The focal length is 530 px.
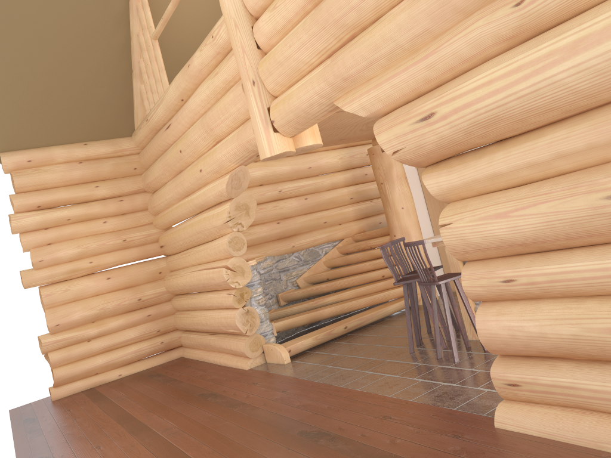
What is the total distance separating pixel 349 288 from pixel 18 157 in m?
6.41

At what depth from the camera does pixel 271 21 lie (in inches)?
212

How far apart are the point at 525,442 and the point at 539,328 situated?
2.49ft

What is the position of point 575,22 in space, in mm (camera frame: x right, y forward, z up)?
(1455, 2852, 1111)

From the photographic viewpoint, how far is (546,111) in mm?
3099

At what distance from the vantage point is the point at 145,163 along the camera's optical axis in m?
10.1

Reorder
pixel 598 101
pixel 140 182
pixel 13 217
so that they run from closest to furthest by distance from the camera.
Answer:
pixel 598 101 → pixel 13 217 → pixel 140 182

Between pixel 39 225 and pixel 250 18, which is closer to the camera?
pixel 250 18

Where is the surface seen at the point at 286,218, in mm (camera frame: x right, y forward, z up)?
(-346, 9750, 192)

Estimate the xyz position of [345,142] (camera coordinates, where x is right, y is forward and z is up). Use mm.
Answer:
(676, 9020, 1470)

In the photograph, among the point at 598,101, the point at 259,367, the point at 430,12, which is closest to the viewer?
the point at 598,101

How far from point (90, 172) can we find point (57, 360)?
3391 mm

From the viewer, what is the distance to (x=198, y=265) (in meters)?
8.99

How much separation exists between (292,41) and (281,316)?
16.4ft

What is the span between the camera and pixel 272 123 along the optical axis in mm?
5666

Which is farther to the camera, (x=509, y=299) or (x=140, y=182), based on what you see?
(x=140, y=182)

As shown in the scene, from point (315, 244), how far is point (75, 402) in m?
4.84

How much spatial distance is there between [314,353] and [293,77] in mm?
4019

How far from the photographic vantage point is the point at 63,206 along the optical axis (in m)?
9.59

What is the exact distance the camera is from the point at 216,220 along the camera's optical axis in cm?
773

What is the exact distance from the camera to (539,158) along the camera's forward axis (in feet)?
10.6

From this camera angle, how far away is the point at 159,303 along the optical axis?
10.2 metres
